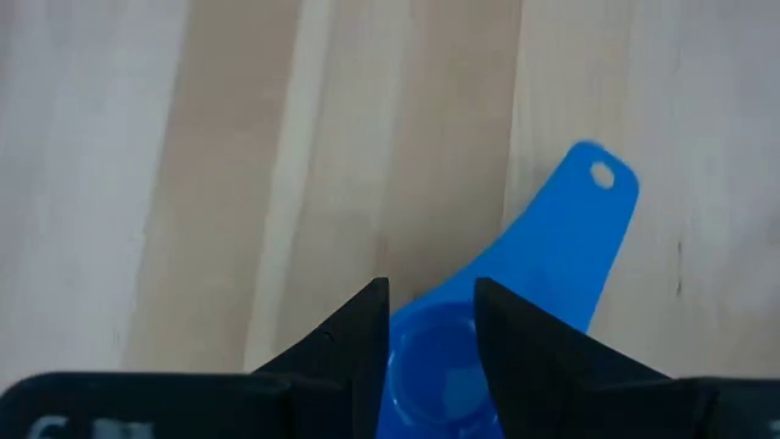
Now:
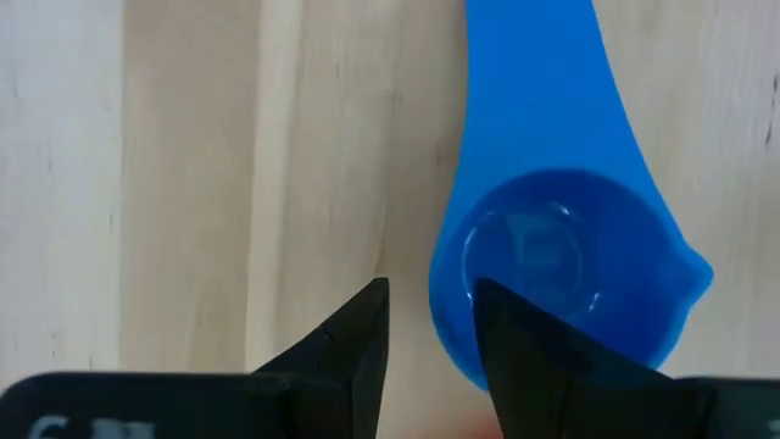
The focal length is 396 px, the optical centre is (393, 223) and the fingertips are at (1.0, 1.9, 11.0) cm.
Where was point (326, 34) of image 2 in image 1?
[325, 188]
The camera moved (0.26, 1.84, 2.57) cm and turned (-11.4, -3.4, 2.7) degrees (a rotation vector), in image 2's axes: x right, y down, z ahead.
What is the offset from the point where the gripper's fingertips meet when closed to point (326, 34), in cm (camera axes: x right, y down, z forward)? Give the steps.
Match in image 1: (325, 188)
Lens distortion: small
Corrected for the turn = (325, 188) rotated by (11.4, 3.4, -2.7) degrees = (343, 110)
Disparity in y = 110 - 34 = 76 px
Pixels from centre = 110 - 223 = -113 px
Depth = (focal length * move down - pixels from centre * move ahead) / disparity = (396 * 1.84 - (-113) * 2.57) / 76 = (728.64 - (-290.41)) / 76 = 1019.05 / 76 = 13.4 cm
Right of the camera = (x - centre x) * depth / focal length = (326 - 393) * 13.4 / 396 = -2.3 cm
Down from the camera = (y - centre y) * depth / focal length = (34 - 223) * 13.4 / 396 = -6.4 cm
From the fingertips = (right, down, depth) - fingertips = (-2.3, -6.4, 13.4) - (1.0, 1.9, 11.0) = (-3.3, -8.3, 2.4) cm
Between the fingers? no
